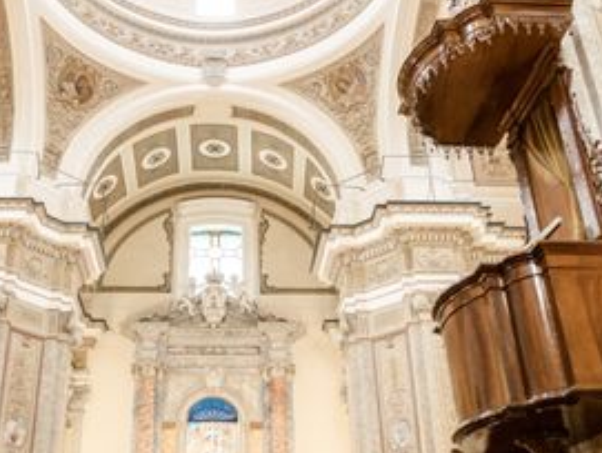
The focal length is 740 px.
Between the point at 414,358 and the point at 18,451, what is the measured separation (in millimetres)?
5774

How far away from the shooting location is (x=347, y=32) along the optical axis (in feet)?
44.3

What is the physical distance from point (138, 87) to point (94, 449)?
7.25 meters

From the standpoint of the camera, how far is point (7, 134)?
1162 cm

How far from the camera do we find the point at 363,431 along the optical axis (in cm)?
1104

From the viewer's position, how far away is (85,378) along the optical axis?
1459 centimetres

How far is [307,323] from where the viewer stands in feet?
54.0

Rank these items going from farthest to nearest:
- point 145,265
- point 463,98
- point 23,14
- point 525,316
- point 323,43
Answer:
point 145,265
point 323,43
point 23,14
point 463,98
point 525,316

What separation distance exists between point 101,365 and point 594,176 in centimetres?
1259

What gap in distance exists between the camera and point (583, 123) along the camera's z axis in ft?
16.7

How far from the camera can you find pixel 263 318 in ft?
52.4

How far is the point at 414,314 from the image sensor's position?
1129cm

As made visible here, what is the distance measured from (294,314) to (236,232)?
7.88 feet

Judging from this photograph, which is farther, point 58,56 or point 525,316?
point 58,56

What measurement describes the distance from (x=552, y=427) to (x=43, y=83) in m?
10.4

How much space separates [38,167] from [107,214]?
14.7 ft

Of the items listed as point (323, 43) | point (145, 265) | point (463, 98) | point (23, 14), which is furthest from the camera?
point (145, 265)

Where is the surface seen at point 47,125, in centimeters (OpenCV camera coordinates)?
(-430, -169, 1228)

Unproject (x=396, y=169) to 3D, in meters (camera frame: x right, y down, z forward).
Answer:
(1.55, -0.91, 12.75)

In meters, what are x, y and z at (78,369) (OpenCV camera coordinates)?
(-4.60, 2.96, 14.59)

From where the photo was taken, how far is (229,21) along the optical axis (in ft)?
47.9

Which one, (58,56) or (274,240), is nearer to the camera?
(58,56)
